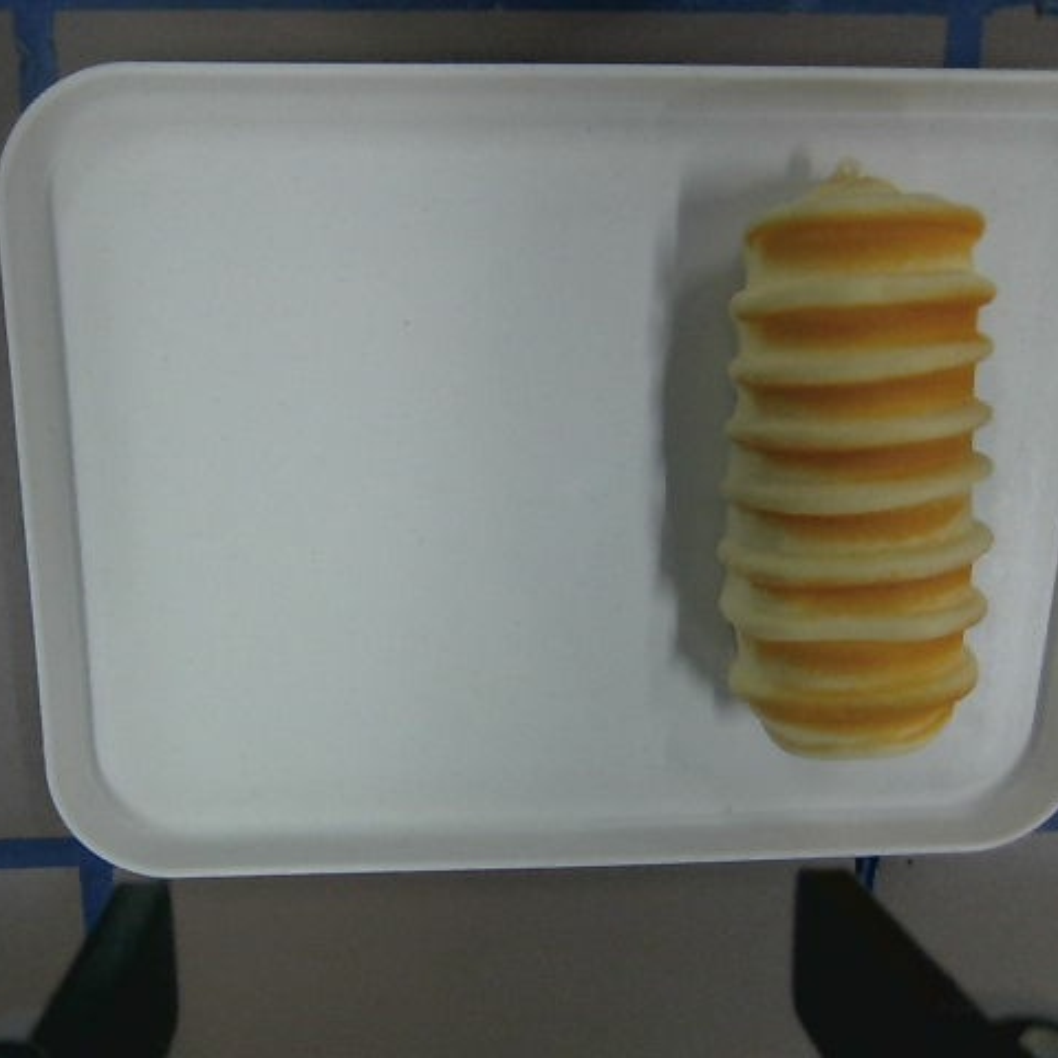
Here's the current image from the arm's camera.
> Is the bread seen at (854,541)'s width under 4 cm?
No
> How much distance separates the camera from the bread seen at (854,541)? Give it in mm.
255
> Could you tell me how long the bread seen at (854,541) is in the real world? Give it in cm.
14.7
